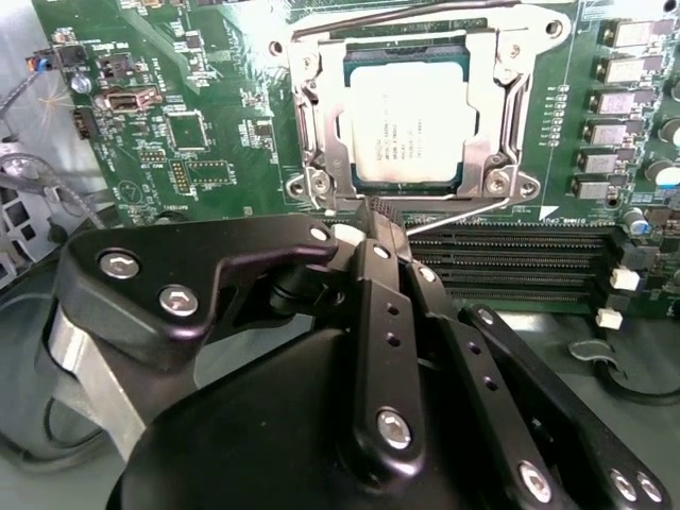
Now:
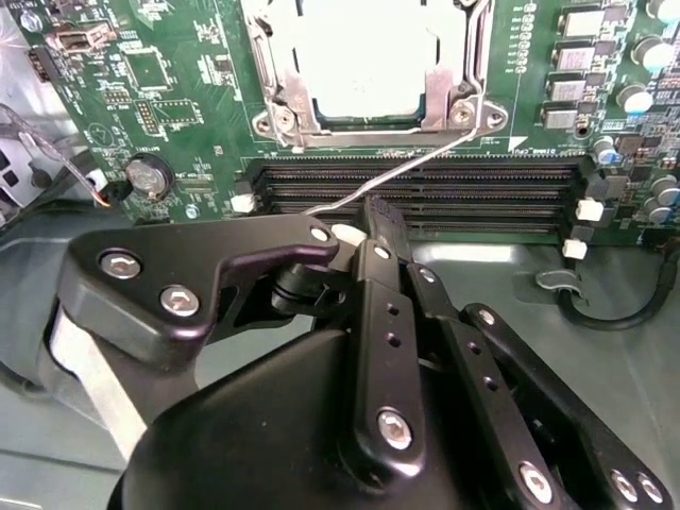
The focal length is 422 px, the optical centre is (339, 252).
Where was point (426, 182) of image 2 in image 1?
[457, 248]
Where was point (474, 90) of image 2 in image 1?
[509, 161]
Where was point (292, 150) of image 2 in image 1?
[325, 213]
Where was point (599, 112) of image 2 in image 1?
[629, 184]
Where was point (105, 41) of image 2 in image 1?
[150, 104]
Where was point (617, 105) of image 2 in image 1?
[646, 179]
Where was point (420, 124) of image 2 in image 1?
[455, 191]
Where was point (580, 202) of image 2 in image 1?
[615, 271]
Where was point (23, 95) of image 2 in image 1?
[57, 151]
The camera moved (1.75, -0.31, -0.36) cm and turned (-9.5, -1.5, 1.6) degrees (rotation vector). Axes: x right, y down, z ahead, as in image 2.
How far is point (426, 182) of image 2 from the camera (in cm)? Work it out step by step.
In image 1: (457, 248)
Lens distortion: small
Corrected for the turn = (457, 248) rotated by (9.5, 1.5, -1.6) degrees = (470, 173)
Parallax in x = 470 - 426 = 44 px
Pixels from centre = 470 - 339 = 131 px
Depth = (focal length * move right - pixels from centre * move ahead) / parallax = (422 * 1.75 - 131 * (-0.36)) / 44 = (738.5 - (-47.16)) / 44 = 785.66 / 44 = 17.9 cm
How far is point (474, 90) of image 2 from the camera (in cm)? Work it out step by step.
In image 1: (509, 161)
Lens distortion: small
Corrected for the turn = (509, 161) rotated by (9.5, 1.5, -1.6) degrees = (528, 77)
Parallax in x = 528 - 474 = 54 px
Pixels from centre = 528 - 339 = 189 px
Depth = (focal length * move right - pixels from centre * move ahead) / parallax = (422 * 1.75 - 189 * (-0.36)) / 54 = (738.5 - (-68.04)) / 54 = 806.54 / 54 = 14.9 cm
